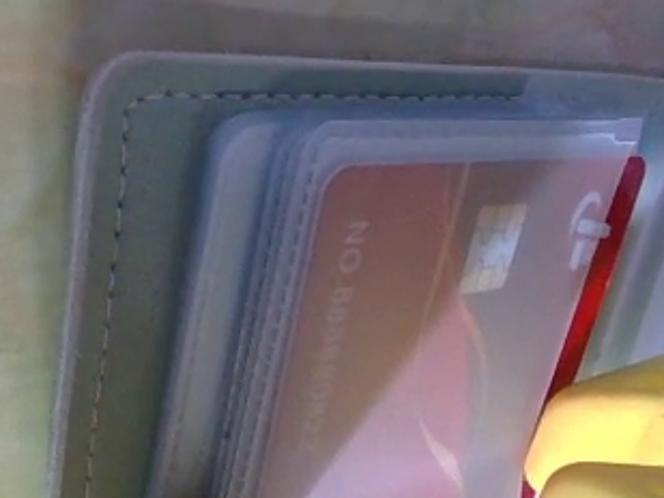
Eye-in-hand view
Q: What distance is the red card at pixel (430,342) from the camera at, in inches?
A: 4.0 in
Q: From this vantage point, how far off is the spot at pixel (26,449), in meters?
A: 0.083 m
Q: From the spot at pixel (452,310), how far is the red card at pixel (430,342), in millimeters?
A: 4 mm
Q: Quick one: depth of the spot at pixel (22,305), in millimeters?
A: 77 mm
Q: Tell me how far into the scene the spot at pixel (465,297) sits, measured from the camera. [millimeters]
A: 102 mm
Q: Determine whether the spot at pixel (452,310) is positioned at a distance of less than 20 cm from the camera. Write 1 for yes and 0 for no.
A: 1
